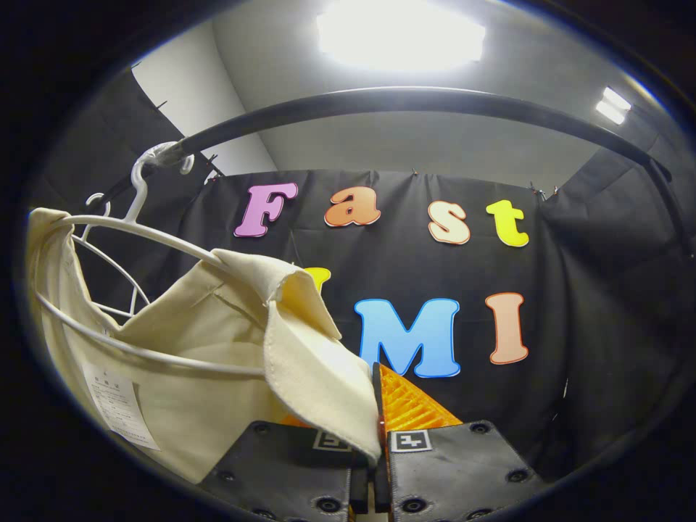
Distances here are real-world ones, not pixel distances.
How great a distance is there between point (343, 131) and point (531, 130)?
1.980 meters

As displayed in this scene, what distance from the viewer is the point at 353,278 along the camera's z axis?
0.794 m

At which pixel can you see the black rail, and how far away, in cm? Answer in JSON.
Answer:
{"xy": [412, 101], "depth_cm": 9.6}

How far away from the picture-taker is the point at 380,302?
0.732m

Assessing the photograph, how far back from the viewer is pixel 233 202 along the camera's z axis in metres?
1.031

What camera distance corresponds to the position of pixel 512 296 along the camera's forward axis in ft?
2.209

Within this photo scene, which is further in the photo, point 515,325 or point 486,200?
point 486,200

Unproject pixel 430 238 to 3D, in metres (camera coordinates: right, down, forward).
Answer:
(0.313, -0.101, 0.844)

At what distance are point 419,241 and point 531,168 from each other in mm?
2436

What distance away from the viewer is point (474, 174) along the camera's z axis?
7.458 ft

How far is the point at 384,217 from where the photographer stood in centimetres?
92.2

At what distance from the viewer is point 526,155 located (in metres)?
1.757

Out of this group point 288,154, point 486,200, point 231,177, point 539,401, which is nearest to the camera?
point 539,401

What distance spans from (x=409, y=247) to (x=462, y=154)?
2.020 m

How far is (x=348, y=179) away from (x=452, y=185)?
50.7 cm

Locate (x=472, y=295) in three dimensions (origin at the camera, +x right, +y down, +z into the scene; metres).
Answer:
(0.421, 0.133, 0.701)

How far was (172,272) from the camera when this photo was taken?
0.767m

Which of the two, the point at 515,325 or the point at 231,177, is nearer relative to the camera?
the point at 515,325
